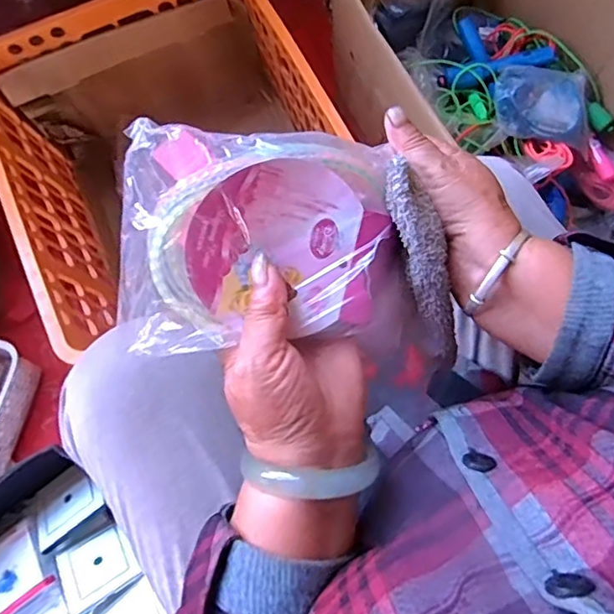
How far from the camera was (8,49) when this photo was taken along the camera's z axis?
765mm

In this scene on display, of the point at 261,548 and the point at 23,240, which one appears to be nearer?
the point at 261,548

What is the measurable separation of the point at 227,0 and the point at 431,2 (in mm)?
325

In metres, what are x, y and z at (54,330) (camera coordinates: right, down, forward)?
(-0.265, 0.018, 0.652)

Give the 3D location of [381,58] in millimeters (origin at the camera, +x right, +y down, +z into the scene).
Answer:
(95, -319, 663)

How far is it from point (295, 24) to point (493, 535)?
1.13m

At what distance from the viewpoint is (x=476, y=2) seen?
2.936 feet

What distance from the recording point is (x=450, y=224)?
0.32 m

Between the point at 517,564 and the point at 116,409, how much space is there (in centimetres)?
30.0

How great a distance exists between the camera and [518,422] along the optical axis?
0.32 metres

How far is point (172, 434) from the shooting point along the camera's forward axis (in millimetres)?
433

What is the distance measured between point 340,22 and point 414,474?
660 millimetres

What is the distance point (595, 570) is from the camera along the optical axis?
0.22 meters

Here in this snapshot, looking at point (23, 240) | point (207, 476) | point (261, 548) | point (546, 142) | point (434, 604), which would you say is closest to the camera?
point (434, 604)

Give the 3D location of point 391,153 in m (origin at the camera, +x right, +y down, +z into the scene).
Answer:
(0.055, -0.098, 0.340)

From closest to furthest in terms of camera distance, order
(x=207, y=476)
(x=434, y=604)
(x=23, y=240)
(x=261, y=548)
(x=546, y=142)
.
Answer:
(x=434, y=604) < (x=261, y=548) < (x=207, y=476) < (x=23, y=240) < (x=546, y=142)

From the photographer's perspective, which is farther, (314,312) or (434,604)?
(314,312)

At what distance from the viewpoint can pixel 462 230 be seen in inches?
12.42

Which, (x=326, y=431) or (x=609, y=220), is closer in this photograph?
(x=326, y=431)

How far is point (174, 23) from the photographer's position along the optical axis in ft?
2.67

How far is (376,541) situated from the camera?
0.33m

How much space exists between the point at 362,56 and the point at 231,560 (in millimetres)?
628

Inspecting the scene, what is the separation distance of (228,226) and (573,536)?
8.50 inches
